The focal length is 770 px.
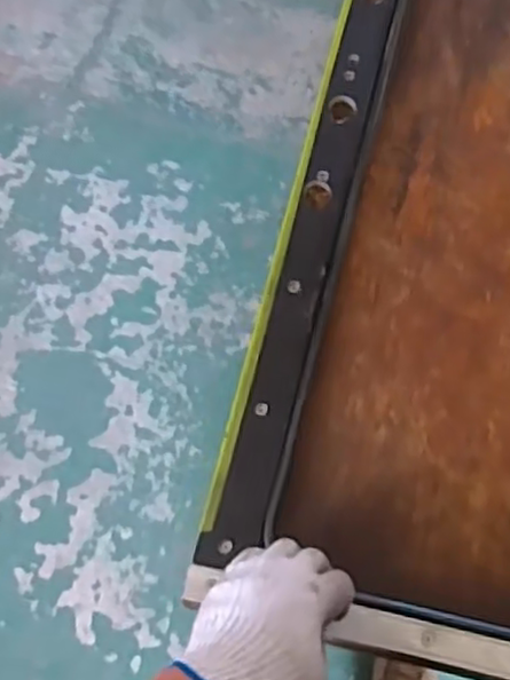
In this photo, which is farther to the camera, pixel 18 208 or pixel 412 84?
pixel 18 208

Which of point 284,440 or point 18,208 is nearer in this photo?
point 284,440

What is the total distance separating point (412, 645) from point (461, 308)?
0.300 m

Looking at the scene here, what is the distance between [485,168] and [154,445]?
0.894 m

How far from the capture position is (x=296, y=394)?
0.697 m

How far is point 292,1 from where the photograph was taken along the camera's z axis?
1.704 metres

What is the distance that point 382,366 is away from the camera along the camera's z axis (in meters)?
0.703

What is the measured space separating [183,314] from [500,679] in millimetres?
1014

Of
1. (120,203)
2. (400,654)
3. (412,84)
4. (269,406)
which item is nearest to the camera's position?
(400,654)

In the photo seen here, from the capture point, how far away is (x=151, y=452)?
145.0 cm

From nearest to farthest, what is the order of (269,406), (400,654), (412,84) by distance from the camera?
(400,654), (269,406), (412,84)

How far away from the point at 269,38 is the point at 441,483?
1.298 m

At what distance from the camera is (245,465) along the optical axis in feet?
2.228

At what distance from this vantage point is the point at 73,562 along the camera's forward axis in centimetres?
140.4

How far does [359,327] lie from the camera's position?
713mm

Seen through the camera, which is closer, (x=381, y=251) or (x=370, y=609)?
(x=370, y=609)

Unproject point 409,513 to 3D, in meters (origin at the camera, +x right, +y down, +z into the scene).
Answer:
(0.134, 0.150, 0.660)

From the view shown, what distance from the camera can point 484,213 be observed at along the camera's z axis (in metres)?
0.740

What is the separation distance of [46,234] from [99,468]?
1.612 ft

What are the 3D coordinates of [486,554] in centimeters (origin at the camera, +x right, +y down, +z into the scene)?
(19.7, 18.3, 64.4)

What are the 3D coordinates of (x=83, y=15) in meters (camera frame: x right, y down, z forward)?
(-0.387, -0.738, 1.761)

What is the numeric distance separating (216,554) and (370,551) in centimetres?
13.0

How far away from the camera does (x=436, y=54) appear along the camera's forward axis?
2.589 feet
